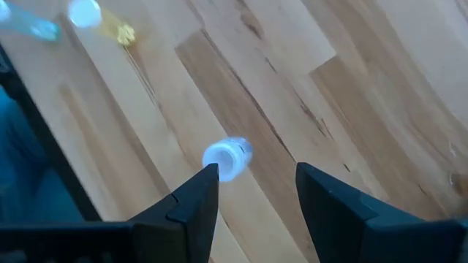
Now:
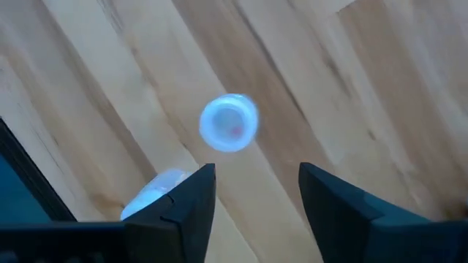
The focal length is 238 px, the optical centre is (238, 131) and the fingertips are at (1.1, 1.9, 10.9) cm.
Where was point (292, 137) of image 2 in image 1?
[280, 169]
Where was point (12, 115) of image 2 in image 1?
[72, 154]
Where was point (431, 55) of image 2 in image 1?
[386, 102]
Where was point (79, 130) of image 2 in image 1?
[119, 165]
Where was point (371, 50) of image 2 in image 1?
[338, 99]
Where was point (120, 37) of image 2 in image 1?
[150, 97]
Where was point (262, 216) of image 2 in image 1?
[258, 234]
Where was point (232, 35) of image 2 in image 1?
[229, 91]
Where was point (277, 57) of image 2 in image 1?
[264, 106]
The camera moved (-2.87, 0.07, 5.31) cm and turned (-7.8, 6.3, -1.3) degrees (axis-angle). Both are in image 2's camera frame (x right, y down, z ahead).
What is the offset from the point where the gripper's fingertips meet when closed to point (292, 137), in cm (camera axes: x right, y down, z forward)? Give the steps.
Match in image 1: (280, 169)
Lens distortion: small
With the camera's turn undone = (280, 169) rotated by (7.8, -6.3, 1.3) degrees = (253, 137)
Parallax in x = 253 − 292 = -39 px
Pixels from centre = 253 − 238 = 15 px
Depth = (focal length × move right − pixels from centre × move ahead) / parallax = (238 × (-2.87) − 15 × 5.31) / (-39) = (-683.06 − 79.65) / (-39) = -762.71 / (-39) = 19.6 cm
Right of the camera = (x − centre x) × depth / focal length = (292 − 238) × 19.6 / 238 = 4.4 cm
Down from the camera = (y − centre y) × depth / focal length = (137 − 131) × 19.6 / 238 = 0.5 cm
From the fingertips = (right, down, depth) − fingertips = (4.4, 0.5, 19.6) − (1.1, 1.9, 10.9) = (3.3, -1.4, 8.7) cm
Between the fingers? no
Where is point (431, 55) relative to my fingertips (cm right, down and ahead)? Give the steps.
Match in image 1: (386, 102)
Lens distortion: small
With the camera's turn undone = (386, 102) rotated by (7.8, -6.3, 1.3) degrees = (356, 74)
Parallax in x = 356 − 431 = -75 px
Pixels from centre = 356 − 238 = 118 px
Depth = (focal length × move right − pixels from centre × move ahead) / parallax = (238 × (-2.87) − 118 × 5.31) / (-75) = (-683.06 − 626.58) / (-75) = -1309.64 / (-75) = 17.5 cm
Right of the camera = (x − centre x) × depth / focal length = (431 − 238) × 17.5 / 238 = 14.2 cm
Down from the camera = (y − centre y) × depth / focal length = (55 − 131) × 17.5 / 238 = -5.6 cm
From the fingertips = (right, down, depth) − fingertips = (14.2, -5.6, 17.5) − (1.1, 1.9, 10.9) = (13.1, -7.5, 6.6) cm
Between the fingers? no
